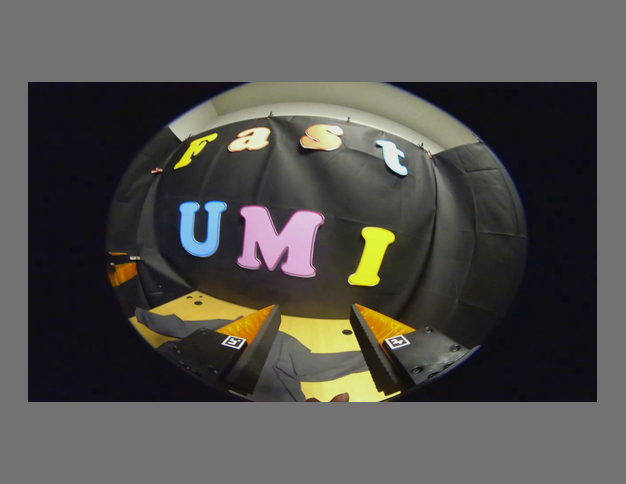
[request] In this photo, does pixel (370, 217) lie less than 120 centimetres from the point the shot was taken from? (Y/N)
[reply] Y.
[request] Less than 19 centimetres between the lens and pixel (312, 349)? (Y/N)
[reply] N.
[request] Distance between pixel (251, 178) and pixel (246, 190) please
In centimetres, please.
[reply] About 7 centimetres.
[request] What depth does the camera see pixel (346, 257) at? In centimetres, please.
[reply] About 59 centimetres.
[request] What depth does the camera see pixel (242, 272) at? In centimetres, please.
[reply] About 59 centimetres.
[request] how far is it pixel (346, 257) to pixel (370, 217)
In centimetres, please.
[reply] About 22 centimetres.
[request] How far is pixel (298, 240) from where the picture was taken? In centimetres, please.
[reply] About 57 centimetres.
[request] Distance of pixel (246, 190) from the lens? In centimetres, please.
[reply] About 53 centimetres.
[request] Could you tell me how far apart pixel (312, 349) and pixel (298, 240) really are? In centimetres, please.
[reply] About 52 centimetres.
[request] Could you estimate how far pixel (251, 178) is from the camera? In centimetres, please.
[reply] About 53 centimetres.
